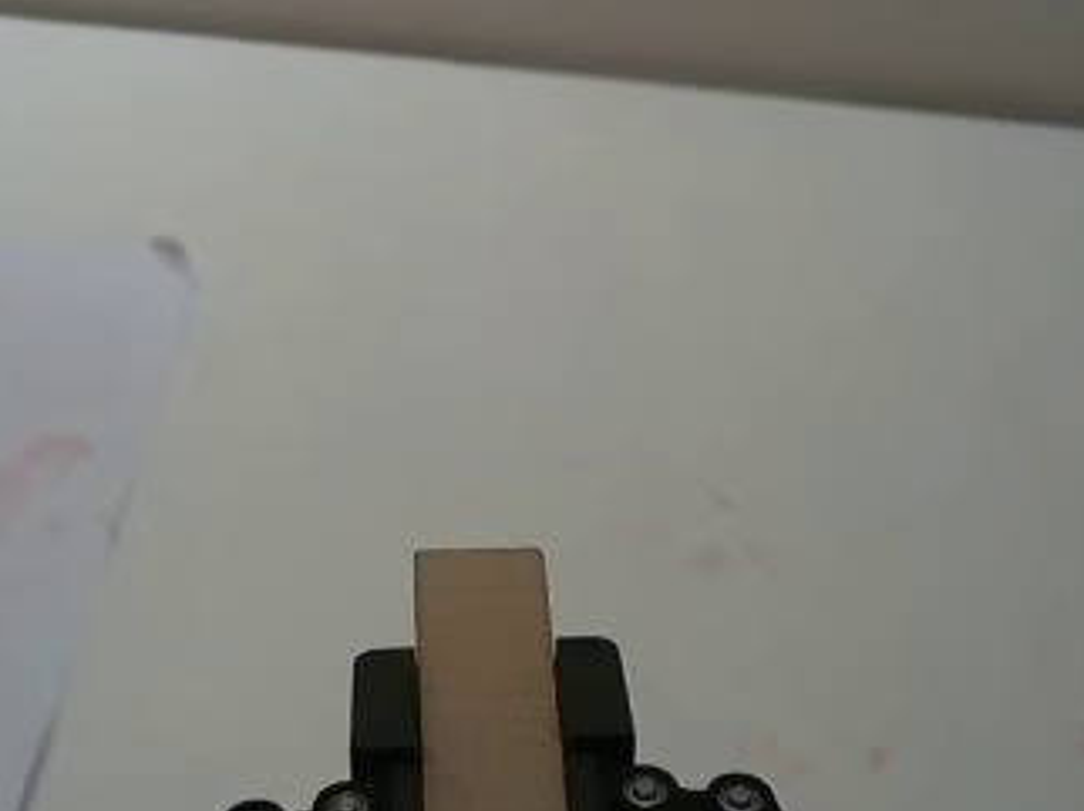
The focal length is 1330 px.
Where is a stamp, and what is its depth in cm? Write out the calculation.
Location: (486, 681)
Endpoints: (420, 753), (565, 749)
Apparent span = sqrt((565 - 420)**2 + (753 - 749)**2) = 145 px
Physical span ~ 1.7 cm
Depth = focal length * physical span / apparent span = 1330 * 1.7 / 145 = 15.6 cm
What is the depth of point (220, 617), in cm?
27.2
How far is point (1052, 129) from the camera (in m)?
0.417
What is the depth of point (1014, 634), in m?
0.280
